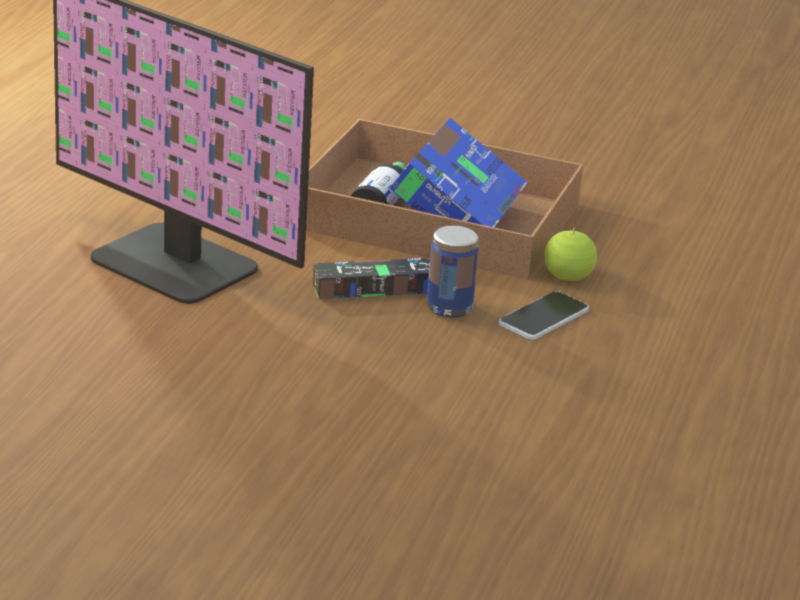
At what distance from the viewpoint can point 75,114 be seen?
3.05 m

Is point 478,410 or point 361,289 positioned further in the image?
point 361,289

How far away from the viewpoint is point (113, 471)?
252.5 centimetres

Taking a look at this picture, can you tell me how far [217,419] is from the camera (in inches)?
104.36

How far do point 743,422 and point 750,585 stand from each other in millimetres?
382

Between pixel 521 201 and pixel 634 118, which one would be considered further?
pixel 634 118

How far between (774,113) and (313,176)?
1.00m

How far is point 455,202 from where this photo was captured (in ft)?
10.12

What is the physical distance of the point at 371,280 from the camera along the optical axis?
2.97 m

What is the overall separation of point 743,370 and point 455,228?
0.47 m

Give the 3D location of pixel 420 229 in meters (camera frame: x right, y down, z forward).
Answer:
(0.032, -0.110, 3.092)

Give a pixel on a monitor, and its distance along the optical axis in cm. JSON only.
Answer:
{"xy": [184, 141], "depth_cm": 291.7}

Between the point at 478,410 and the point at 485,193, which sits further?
the point at 485,193

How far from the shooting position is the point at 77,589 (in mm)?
2305

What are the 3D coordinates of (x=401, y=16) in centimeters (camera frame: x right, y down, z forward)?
(0.3, -58.3, 405.7)

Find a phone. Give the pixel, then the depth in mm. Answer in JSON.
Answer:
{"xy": [543, 315], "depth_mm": 2951}

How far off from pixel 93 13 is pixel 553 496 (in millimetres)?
1025

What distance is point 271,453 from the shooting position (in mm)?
2586

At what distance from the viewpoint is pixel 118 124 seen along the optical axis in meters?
2.99
